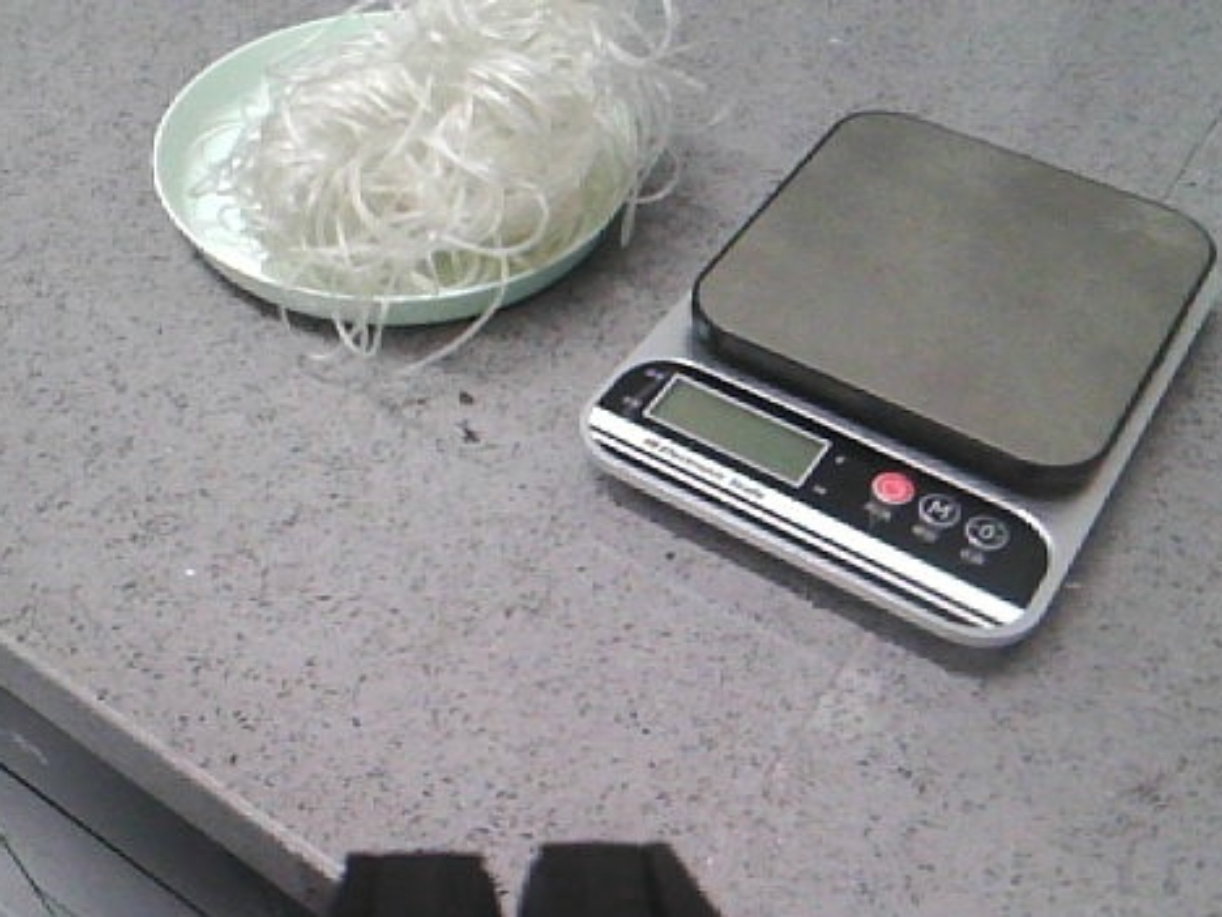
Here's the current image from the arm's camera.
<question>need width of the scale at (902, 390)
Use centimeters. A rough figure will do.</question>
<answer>14 cm wide.</answer>
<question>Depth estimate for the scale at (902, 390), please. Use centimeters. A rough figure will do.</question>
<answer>That's 39 cm.</answer>
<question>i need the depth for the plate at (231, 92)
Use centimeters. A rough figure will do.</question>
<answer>Depth: 53 cm.</answer>
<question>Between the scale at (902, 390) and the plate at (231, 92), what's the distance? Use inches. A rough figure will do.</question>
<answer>Around 12 in, point to point.</answer>
